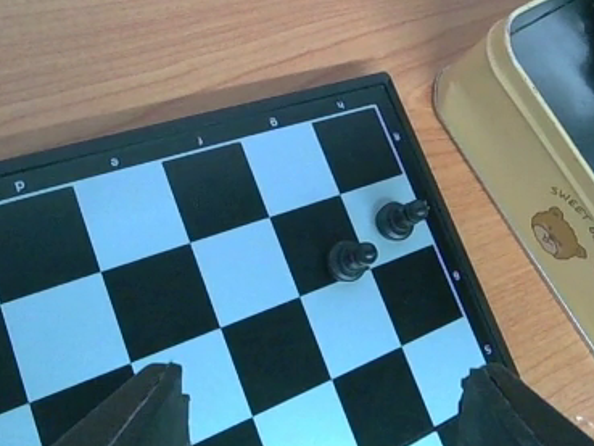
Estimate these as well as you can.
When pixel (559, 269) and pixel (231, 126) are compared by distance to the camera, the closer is pixel (231, 126).
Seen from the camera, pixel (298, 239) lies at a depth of 24.0 cm.
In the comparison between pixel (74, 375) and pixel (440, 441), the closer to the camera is pixel (74, 375).
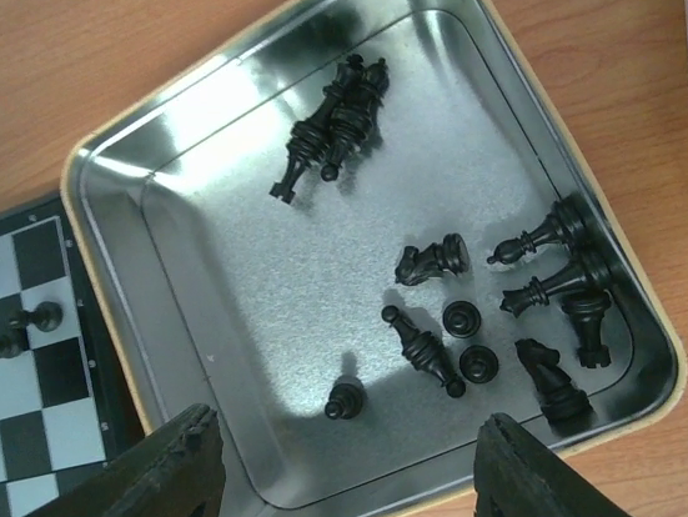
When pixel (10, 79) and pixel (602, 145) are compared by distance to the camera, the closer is pixel (602, 145).
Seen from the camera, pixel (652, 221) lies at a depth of 19.5 cm.
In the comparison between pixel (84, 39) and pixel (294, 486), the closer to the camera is pixel (294, 486).
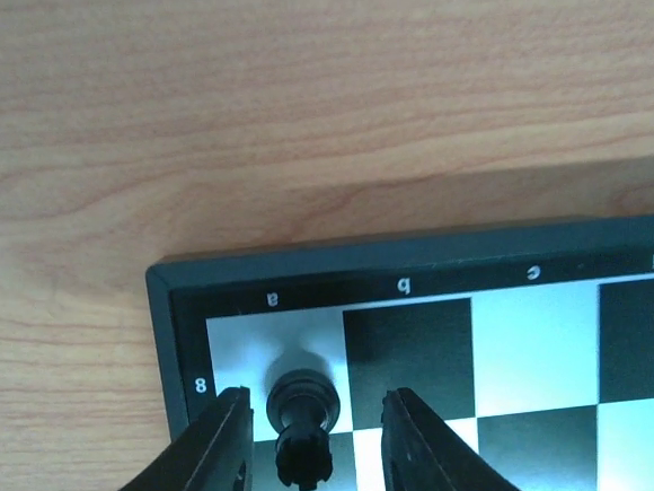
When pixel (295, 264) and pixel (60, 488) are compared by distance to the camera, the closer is pixel (295, 264).
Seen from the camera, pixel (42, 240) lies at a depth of 11.6 cm.
